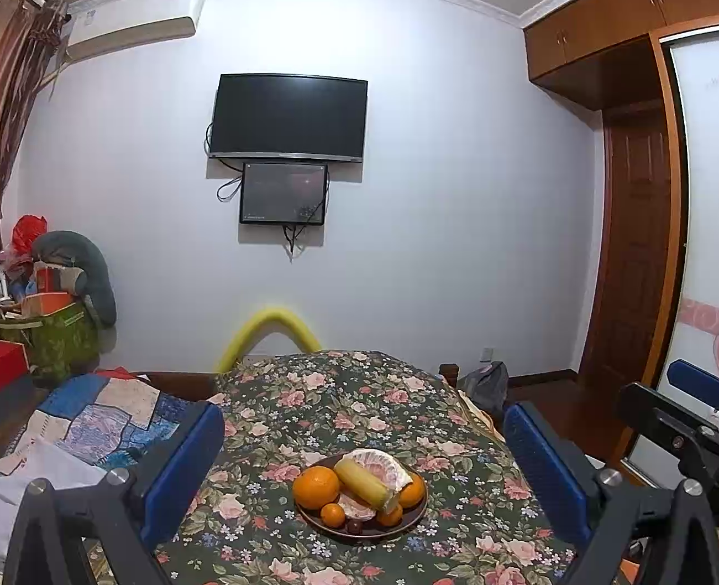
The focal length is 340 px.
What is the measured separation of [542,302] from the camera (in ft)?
6.615

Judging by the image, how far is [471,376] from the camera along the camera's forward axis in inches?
67.72

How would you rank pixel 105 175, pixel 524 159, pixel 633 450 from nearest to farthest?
pixel 633 450, pixel 105 175, pixel 524 159

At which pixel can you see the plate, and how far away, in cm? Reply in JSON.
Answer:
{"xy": [409, 520], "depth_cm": 37.9}

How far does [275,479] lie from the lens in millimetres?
463

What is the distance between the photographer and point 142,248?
4.735 feet

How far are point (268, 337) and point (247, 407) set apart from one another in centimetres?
97.4

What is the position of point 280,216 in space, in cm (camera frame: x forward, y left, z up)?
(150.2, 36.1, 35.0)

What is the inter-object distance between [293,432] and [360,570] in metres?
0.347

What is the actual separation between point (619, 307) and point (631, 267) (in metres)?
0.283

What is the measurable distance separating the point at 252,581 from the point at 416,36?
7.249 feet

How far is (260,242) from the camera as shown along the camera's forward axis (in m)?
1.579

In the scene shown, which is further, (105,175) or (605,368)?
(605,368)

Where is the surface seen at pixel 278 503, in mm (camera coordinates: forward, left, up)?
(403, 116, -296)

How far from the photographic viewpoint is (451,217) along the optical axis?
1.762 m

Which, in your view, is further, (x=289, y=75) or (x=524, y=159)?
(x=524, y=159)

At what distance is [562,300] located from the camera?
2054 mm

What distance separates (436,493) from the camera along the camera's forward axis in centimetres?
44.5
